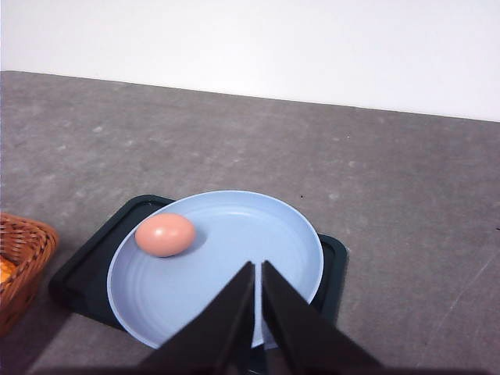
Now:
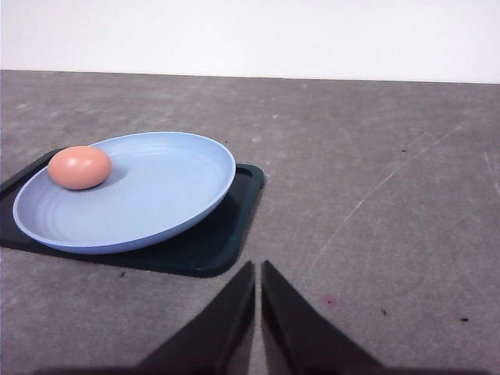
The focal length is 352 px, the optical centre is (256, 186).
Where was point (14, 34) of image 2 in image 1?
[88, 44]
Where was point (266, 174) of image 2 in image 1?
[347, 249]
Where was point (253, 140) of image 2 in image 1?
[330, 196]
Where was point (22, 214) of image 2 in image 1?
[115, 291]
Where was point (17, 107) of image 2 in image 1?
[94, 130]
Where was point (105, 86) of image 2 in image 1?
[176, 107]
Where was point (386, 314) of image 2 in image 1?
out of view
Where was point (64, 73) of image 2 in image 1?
[135, 87]
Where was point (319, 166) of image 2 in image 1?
[404, 242]
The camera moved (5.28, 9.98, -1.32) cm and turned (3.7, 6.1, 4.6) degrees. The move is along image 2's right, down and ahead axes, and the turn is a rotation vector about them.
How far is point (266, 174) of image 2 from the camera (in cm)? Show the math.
In image 1: (347, 249)
Lens distortion: small
Without the rotation = (347, 249) rotated by (-3.7, -6.1, -4.6) degrees = (314, 265)
Shift in y = 265 − 174 = 91 px
Pixels from centre = 265 − 186 = 79 px
Depth = (focal length × move down − pixels from centre × move ahead) ÷ shift = (352 × 9.98 − 79 × (-1.32)) ÷ 91 = (3512.96 − (-104.28)) ÷ 91 = 3617.24 ÷ 91 = 39.7 cm
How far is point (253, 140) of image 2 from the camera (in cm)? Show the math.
In image 1: (330, 196)
Lens distortion: small
Without the rotation = (330, 196) rotated by (-3.7, -6.1, -4.6) degrees = (293, 214)
Shift in y = 214 − 140 = 74 px
Pixels from centre = 214 − 186 = 28 px
Depth = (focal length × move down − pixels from centre × move ahead) ÷ shift = (352 × 9.98 − 28 × (-1.32)) ÷ 74 = (3512.96 − (-36.96)) ÷ 74 = 3549.92 ÷ 74 = 48.0 cm
